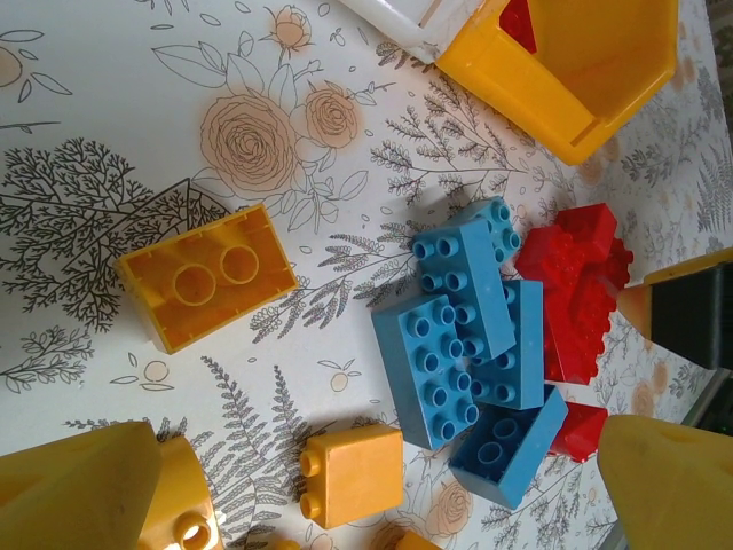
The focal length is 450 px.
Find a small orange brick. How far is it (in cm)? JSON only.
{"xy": [349, 472], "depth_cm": 17.4}
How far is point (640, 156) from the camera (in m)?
0.384
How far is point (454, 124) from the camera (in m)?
0.244
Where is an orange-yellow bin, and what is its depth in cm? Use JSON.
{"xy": [573, 63], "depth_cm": 27.8}
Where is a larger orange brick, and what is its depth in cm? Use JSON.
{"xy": [207, 276], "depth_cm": 14.1}
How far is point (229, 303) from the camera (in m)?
0.145
